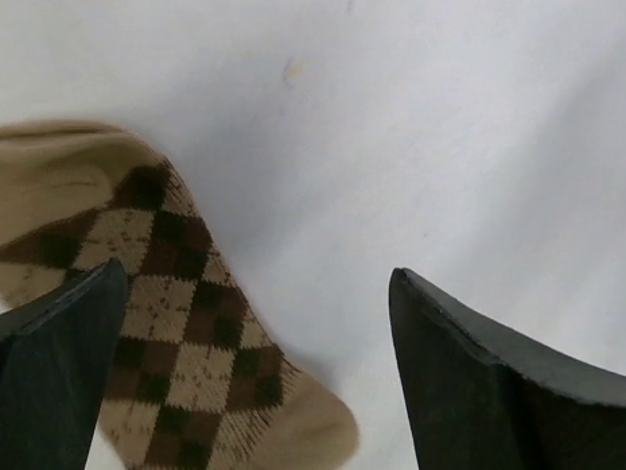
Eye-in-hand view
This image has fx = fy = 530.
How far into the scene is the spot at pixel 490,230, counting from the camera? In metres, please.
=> I'd estimate 0.281 m.
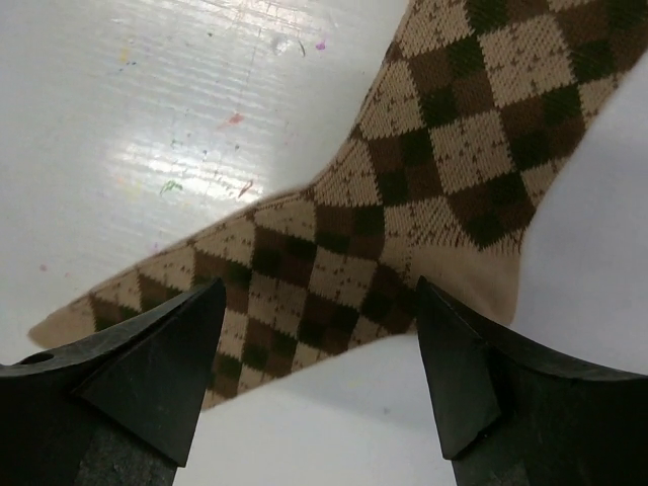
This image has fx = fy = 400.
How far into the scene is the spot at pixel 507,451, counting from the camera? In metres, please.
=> I'd estimate 0.070 m.
